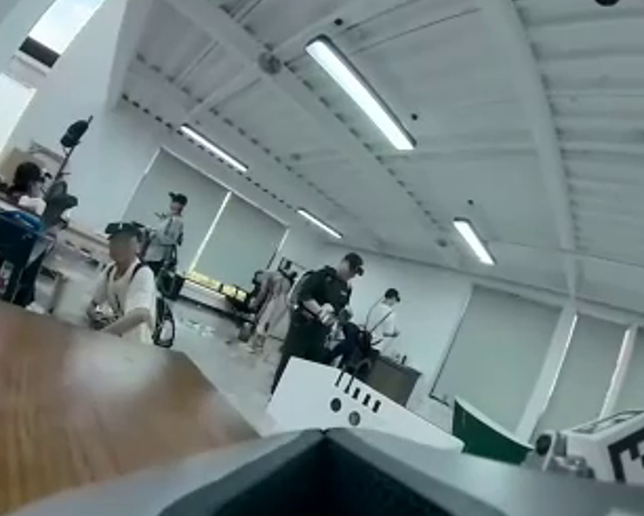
Q1. Which object lies further away from the lens, the tabletop near (62, 407) or the spot at pixel (304, 163)?
A1. the spot at pixel (304, 163)

Q2. The spot at pixel (560, 392) is how far from the camera (m)?
A2. 3.53 m

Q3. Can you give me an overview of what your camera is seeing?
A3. I see a tilted view of a large, bright room where several people are standing, sitting or bending over, some of them wearing caps. A brown wooden surface is close to me on the left, with a white panel beyond the dark gripper-like part at the bottom. Long light fixtures hang overhead, and pale blinds or panels cover the windows along the walls.

Q4. Is it the case that the spot at pixel (476, 106) is closer to the camera than the spot at pixel (49, 466)? Yes or no?
A4. no

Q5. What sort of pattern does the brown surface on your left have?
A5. Wood grain

Q6. The spot at pixel (125, 45) and the spot at pixel (125, 447): which one is nearer to the camera?
A6. the spot at pixel (125, 447)

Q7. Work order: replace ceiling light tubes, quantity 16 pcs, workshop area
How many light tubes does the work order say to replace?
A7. 16 pcs

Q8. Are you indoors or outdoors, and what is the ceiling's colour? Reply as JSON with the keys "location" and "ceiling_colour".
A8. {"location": "indoors", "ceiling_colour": "white"}

